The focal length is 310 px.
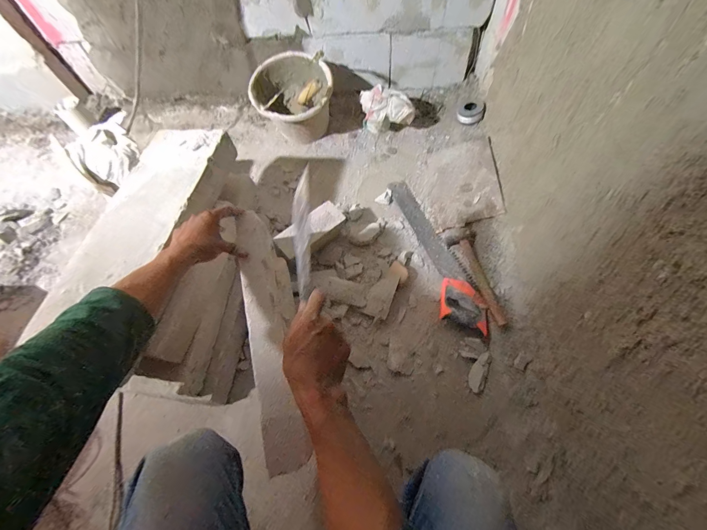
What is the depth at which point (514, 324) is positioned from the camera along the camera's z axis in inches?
29.61

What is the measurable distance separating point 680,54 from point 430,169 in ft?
2.35

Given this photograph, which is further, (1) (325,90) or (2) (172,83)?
(2) (172,83)

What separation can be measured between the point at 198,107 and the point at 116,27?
321 mm

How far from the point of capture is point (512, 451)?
26.15 inches

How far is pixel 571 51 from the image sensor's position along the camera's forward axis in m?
0.59

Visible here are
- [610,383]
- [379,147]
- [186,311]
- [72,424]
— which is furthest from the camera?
[379,147]

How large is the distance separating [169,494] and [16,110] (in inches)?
67.23

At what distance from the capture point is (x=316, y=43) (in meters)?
1.09

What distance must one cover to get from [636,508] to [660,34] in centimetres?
63.7

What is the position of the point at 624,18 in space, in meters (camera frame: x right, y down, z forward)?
(0.392, -0.356, 0.455)

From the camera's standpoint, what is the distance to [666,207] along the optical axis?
39.3 centimetres

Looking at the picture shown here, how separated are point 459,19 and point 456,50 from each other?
3.62 inches

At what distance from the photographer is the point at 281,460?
535 mm

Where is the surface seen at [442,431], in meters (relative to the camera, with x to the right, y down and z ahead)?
(0.205, 0.383, 0.724)

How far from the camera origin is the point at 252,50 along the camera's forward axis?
1.12 meters

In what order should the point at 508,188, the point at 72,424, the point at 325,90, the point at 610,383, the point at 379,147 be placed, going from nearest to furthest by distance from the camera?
1. the point at 72,424
2. the point at 610,383
3. the point at 508,188
4. the point at 325,90
5. the point at 379,147

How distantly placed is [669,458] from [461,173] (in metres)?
0.81

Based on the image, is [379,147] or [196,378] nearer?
[196,378]

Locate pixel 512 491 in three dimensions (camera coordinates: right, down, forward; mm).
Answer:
(321, 456, 635)

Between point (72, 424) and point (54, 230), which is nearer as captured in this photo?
point (72, 424)

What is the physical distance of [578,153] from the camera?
56.7 centimetres

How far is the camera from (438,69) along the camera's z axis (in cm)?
115.0
